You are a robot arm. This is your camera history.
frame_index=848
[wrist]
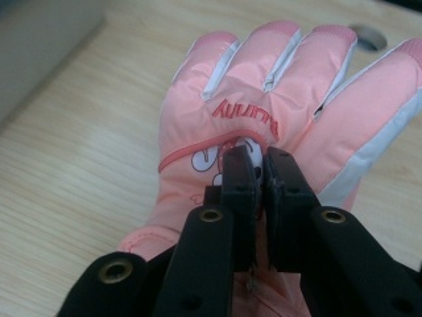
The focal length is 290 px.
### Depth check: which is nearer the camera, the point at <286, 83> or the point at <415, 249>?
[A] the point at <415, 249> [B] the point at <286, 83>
[B] the point at <286, 83>

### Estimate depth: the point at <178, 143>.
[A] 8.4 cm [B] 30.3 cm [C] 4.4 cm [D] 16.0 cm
[D] 16.0 cm

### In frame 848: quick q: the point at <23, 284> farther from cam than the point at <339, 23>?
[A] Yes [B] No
[B] No

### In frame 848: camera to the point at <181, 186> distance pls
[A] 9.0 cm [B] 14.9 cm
[B] 14.9 cm

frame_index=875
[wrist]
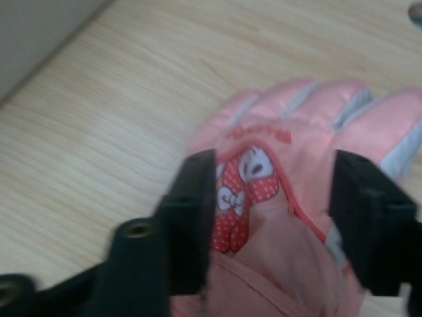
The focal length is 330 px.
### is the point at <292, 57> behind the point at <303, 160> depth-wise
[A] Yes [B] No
[A] Yes

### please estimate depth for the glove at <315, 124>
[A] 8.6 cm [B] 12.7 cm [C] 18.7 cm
[B] 12.7 cm

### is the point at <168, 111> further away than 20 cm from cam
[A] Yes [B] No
[A] Yes

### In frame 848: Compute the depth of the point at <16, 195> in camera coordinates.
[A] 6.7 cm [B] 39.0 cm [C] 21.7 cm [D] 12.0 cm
[C] 21.7 cm

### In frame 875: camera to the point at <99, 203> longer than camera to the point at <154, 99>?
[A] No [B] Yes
[A] No

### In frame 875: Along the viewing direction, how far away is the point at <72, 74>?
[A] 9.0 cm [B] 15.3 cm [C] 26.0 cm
[C] 26.0 cm

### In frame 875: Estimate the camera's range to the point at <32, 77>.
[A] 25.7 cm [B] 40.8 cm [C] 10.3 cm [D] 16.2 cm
[A] 25.7 cm

